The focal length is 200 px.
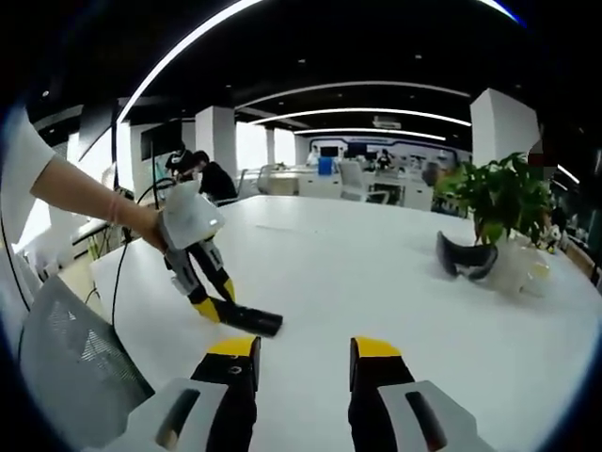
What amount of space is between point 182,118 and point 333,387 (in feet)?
17.040

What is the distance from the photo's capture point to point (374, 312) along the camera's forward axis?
0.295m

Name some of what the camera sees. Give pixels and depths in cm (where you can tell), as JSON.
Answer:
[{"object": "plant", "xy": [503, 202]}, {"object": "table", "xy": [376, 282], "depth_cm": 36.9}]

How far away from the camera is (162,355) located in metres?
0.197

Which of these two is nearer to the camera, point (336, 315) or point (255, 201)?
point (336, 315)

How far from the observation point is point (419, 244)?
534 millimetres

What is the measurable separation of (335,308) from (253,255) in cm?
26.5

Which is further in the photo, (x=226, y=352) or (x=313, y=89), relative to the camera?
(x=313, y=89)

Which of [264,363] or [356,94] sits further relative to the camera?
[356,94]

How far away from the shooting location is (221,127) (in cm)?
346.4

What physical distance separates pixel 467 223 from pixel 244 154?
17.010ft

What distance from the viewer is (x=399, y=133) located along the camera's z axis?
4.434 metres

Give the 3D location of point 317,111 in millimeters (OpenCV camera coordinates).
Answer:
(391, -3368, 4314)

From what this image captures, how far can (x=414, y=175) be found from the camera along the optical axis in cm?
279.3

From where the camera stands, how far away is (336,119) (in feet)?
15.125

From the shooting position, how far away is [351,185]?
86.80 inches

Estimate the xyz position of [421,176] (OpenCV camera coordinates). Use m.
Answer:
(1.935, -1.064, 2.670)

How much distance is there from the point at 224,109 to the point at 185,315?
4.547 meters
